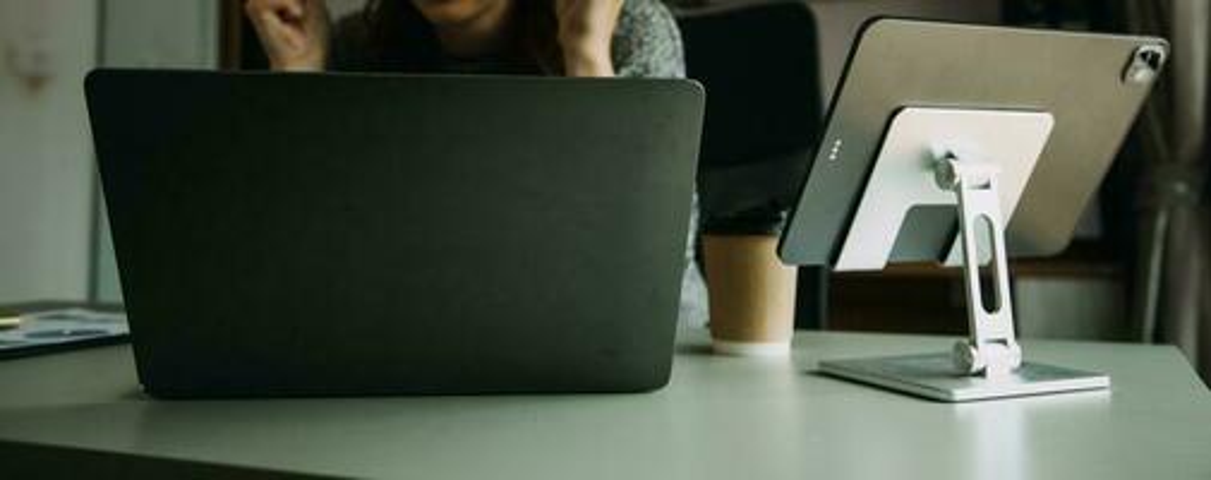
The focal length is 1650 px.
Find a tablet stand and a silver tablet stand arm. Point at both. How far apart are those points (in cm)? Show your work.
Tablet stand: pixel (977, 224), depth ≈ 115.7 cm
Silver tablet stand arm: pixel (981, 315), depth ≈ 107.7 cm
Offset across the image ≈ 6.2 cm
Depth offset = 115.7 - 107.7 = 8.0 cm
Straight-line distance = √(offset across the image² + depth offset²) = √(6.2² + 8.0²) = 10.1 cm
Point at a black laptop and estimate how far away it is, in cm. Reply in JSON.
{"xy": [399, 229], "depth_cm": 95.1}
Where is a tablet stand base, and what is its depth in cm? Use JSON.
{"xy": [958, 382], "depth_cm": 104.5}
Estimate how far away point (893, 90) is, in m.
1.058
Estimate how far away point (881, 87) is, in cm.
105.4
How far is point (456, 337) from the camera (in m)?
0.977
